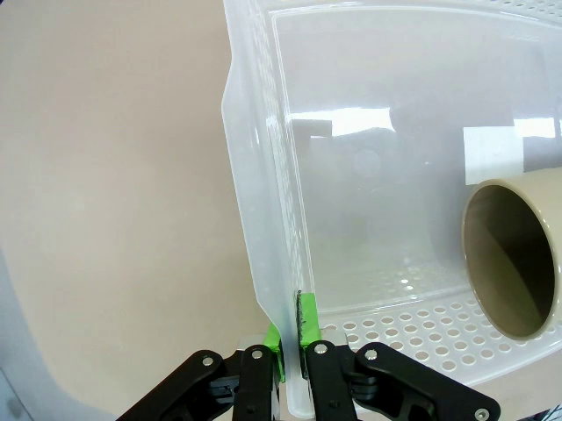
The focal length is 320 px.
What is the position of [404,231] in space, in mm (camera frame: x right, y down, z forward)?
(80, 11, 194)

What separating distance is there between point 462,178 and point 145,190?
0.23 metres

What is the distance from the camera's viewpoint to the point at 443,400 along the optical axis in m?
0.07

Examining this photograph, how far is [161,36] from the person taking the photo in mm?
208

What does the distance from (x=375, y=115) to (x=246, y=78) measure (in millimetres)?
105

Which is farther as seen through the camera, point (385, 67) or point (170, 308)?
point (170, 308)

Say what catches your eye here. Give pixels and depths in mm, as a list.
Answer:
- basket (264, 219): 108 mm

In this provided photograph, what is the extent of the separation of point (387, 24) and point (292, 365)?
0.19 meters

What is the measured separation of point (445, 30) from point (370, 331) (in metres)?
0.20

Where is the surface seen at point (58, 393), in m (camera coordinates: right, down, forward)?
(-0.341, 0.275, 0.346)

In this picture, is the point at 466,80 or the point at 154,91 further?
the point at 154,91

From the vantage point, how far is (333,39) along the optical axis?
172 mm

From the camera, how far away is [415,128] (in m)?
0.18

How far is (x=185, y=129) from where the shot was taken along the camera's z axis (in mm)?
220

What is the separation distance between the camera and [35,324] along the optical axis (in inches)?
12.53

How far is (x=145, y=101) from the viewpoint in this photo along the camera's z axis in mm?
221

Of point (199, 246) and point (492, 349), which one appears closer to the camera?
point (492, 349)

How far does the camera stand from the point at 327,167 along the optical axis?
7.55 inches
